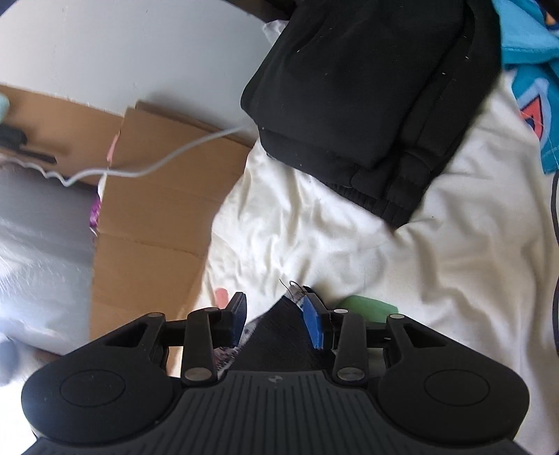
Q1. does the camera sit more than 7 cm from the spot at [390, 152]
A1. yes

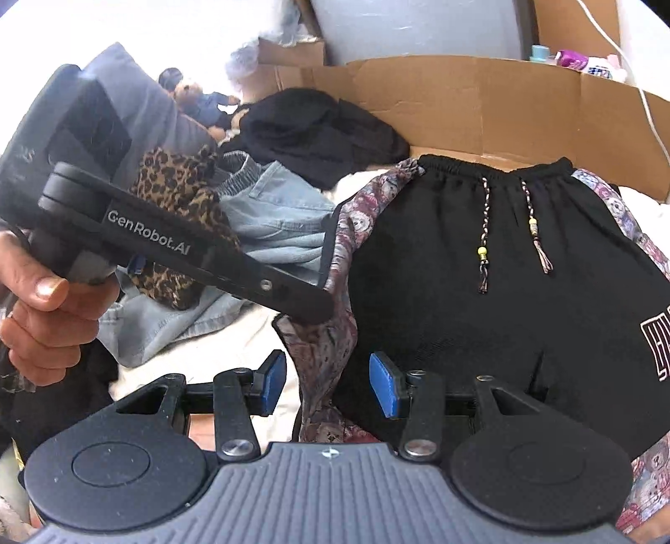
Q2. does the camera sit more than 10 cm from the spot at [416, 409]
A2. no

